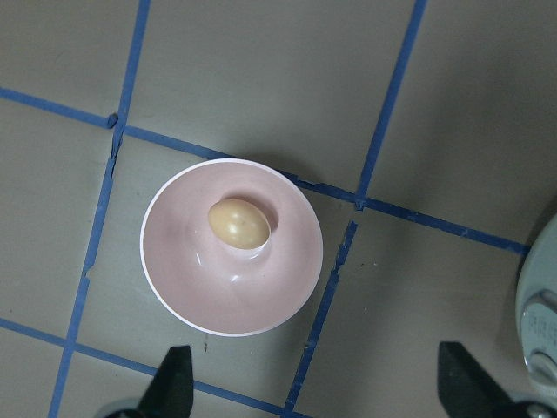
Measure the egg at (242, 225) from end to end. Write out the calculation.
Real size ≈ 5.5 cm
Edges: (209, 209), (268, 238)
Size in the image = √((268 − 209)² + (238 − 209)²) = 66 px
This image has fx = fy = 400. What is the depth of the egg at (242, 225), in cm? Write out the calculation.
Depth = focal length × real size / size in the image = 400 × 5.5 / 66 = 33.3 cm
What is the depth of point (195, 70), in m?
0.354
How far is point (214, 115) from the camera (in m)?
0.357
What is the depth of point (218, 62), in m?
0.350
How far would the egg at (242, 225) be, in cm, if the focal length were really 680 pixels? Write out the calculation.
Depth = focal length × real size / size in the image = 680 × 5.5 / 66 = 56.7 cm
